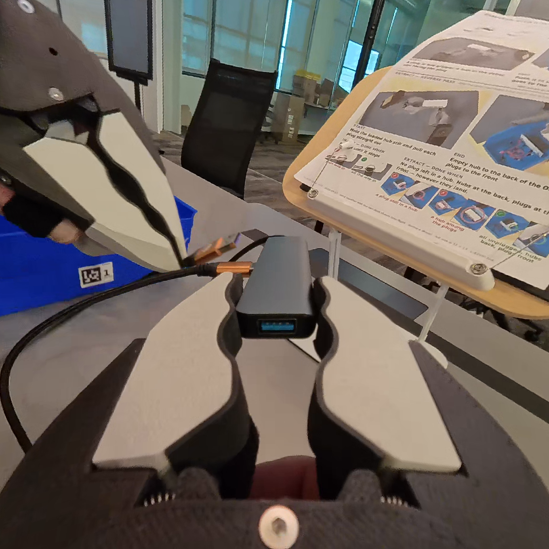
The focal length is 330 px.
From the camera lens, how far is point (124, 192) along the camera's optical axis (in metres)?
0.201

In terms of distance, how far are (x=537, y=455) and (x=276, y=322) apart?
0.402 metres

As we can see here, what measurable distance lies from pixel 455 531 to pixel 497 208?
338 millimetres

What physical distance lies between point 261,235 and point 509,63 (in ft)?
1.523

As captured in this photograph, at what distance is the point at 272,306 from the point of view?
0.370 ft

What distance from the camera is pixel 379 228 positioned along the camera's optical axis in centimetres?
33.0

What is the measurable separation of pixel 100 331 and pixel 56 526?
372 millimetres

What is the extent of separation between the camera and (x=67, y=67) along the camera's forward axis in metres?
0.177

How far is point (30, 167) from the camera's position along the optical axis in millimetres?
154

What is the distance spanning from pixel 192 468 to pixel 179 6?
5824mm

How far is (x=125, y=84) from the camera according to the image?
4613 mm

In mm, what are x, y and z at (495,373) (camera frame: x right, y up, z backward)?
(310, -142, -441)

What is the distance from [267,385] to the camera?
1.149 ft

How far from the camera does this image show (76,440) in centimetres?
6.2

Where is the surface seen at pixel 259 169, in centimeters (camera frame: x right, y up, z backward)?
(-19.3, 129.2, -426.7)

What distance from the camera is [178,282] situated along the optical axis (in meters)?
0.498

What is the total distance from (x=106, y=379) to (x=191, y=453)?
3.0 cm

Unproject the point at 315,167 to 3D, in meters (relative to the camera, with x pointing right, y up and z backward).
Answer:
(0.051, 0.129, -0.418)
